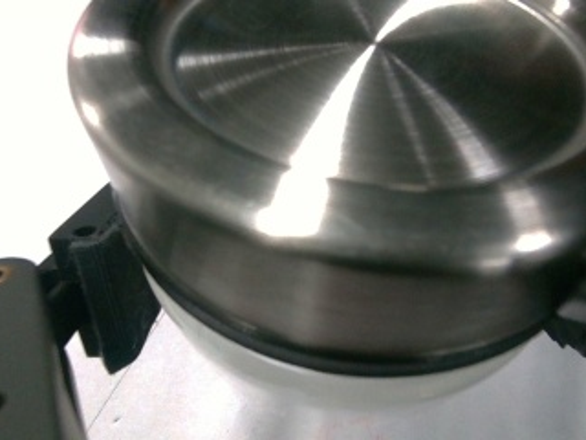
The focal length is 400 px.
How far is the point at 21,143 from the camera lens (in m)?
0.255

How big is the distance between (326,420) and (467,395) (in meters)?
0.066

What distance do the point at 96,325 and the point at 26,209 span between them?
184 mm

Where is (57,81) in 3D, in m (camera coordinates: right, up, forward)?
(-0.166, 0.098, 0.287)

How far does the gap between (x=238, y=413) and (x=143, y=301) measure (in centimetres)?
10.6

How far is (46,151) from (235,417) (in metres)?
0.197

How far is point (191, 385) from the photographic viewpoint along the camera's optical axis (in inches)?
7.06

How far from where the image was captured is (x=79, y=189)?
23.6 centimetres

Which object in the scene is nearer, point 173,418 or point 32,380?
point 32,380

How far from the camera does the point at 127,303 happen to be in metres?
0.085

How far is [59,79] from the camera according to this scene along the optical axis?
0.288 m

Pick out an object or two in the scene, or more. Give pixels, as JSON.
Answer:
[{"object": "small round jar", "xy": [336, 376]}, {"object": "metal lid", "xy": [381, 118]}]

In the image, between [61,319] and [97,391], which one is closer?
[61,319]

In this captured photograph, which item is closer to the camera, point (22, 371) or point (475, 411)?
point (22, 371)

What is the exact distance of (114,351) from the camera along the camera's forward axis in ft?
0.283

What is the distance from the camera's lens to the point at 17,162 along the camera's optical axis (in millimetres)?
247

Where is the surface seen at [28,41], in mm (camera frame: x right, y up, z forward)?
(-201, 136, 310)

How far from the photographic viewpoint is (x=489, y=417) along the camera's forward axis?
172 millimetres
